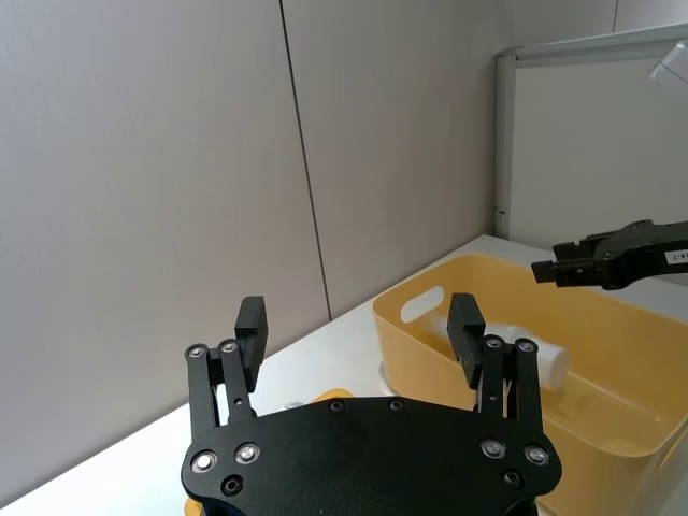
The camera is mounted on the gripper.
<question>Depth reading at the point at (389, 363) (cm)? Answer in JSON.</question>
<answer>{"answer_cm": 50.4}</answer>
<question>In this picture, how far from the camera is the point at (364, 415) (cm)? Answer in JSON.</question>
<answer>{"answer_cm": 12.5}</answer>
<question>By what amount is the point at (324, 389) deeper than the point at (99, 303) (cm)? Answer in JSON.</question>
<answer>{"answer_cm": 13.1}</answer>
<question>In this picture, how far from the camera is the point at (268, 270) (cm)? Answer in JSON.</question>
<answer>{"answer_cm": 58.8}</answer>
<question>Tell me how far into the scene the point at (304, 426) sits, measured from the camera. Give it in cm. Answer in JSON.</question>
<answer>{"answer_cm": 12.2}</answer>
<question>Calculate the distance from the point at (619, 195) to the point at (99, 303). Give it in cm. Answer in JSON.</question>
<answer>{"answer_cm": 80.1}</answer>
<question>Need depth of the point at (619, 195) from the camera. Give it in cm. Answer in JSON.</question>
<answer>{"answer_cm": 72.3}</answer>
